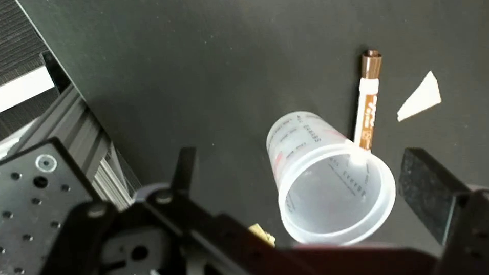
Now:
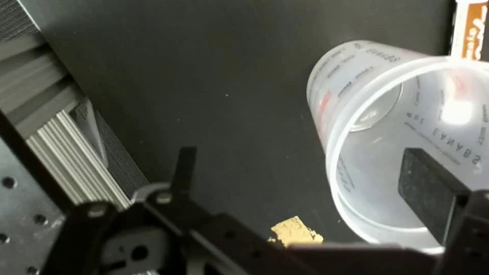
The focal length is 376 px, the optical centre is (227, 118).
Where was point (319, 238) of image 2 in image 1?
[272, 240]
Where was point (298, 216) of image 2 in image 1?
[258, 224]
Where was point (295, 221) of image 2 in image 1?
[256, 227]
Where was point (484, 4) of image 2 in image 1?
[375, 95]
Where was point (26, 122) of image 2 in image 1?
[89, 172]
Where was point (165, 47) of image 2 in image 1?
[172, 113]
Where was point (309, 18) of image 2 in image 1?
[268, 97]
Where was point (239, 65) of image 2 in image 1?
[221, 125]
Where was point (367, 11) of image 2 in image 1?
[305, 94]
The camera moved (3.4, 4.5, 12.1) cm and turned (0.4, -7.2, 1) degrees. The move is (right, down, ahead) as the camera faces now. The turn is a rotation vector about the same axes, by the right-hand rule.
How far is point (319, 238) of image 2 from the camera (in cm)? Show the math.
Match in image 1: (272, 240)
Lens distortion: small
With the camera's turn undone = (272, 240) rotated by (-0.4, 7.2, -1) degrees = (323, 245)
Disparity in y = 245 − 238 = 7 px, too small to triangulate
Estimated depth ≈ 31.4 cm
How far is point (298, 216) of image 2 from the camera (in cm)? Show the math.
Match in image 1: (258, 224)
Lens distortion: small
With the camera's turn undone = (258, 224) rotated by (-0.4, 7.2, -1) degrees = (308, 228)
Disparity in y = 228 − 216 = 12 px
Pixels from centre = 228 − 118 = 110 px
Depth = (focal length × move down − pixels from centre × move ahead) / disparity = (376 × 4.5 − 110 × 12.1) / 12 = (1692 − 1331) / 12 = 361 / 12 = 30.1 cm
